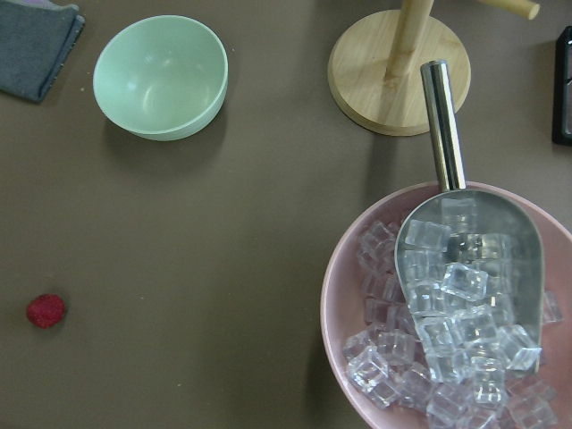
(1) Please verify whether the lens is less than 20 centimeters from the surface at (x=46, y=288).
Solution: No.
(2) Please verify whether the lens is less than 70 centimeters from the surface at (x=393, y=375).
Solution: Yes.
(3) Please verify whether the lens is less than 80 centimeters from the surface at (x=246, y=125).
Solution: Yes.
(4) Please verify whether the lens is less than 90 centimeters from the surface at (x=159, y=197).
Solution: Yes.
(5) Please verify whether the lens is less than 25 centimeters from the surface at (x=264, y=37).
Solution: No.
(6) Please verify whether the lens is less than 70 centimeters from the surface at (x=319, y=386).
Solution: Yes.
